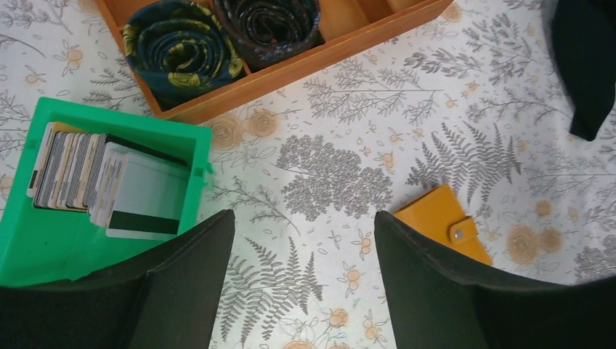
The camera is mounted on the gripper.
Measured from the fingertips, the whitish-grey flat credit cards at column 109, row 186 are 15.3 centimetres away.
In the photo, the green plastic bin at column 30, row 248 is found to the left of the gripper.
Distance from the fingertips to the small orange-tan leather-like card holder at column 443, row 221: 23.3 centimetres.
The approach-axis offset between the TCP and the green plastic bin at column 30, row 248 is 2.1 centimetres.
